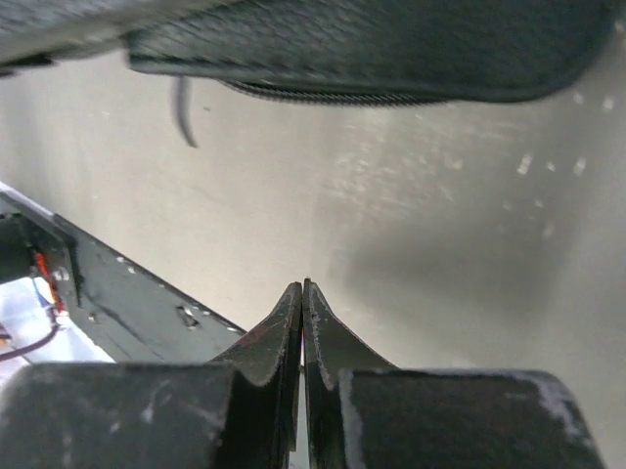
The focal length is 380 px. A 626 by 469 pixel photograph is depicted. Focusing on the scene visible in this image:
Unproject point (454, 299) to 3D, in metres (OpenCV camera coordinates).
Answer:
(0.048, 0.021, 0.129)

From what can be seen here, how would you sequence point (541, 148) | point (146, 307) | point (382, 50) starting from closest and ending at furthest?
point (382, 50) → point (541, 148) → point (146, 307)

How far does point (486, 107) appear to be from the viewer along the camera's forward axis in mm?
107

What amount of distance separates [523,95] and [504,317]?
0.229ft

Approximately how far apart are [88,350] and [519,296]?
1.361 ft

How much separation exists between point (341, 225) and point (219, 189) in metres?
0.074

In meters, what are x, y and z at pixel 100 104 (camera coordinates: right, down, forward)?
(-0.138, -0.087, 0.246)

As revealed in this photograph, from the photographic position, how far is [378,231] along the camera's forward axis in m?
0.141

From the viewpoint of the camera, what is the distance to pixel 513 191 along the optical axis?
10.9 centimetres

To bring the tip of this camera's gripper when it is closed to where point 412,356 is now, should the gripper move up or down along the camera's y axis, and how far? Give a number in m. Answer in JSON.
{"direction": "down", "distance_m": 0.025}

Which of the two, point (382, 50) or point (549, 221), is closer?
point (382, 50)

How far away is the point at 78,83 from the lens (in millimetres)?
257

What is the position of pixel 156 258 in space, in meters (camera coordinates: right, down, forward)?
(-0.104, 0.014, 0.255)

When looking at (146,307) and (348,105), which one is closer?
(348,105)

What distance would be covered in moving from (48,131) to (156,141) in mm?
166

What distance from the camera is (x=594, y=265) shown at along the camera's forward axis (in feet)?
0.332

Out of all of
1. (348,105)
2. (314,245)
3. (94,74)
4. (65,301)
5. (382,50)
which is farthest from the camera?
(65,301)

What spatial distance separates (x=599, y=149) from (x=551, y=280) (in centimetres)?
3.8

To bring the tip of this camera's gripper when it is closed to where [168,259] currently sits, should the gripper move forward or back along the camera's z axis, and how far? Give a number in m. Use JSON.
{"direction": "forward", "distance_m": 0.096}

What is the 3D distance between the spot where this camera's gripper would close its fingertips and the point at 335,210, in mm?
33

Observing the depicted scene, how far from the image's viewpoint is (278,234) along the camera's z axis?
0.175 meters

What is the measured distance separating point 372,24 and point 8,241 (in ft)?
1.362

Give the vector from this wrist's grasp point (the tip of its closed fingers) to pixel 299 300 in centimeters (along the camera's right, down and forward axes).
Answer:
(0.0, 0.0, -2.7)

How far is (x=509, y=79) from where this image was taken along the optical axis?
0.259ft

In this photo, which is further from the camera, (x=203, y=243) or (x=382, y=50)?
(x=203, y=243)

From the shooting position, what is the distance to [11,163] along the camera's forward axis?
40.5 centimetres

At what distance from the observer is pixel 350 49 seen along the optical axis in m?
0.079
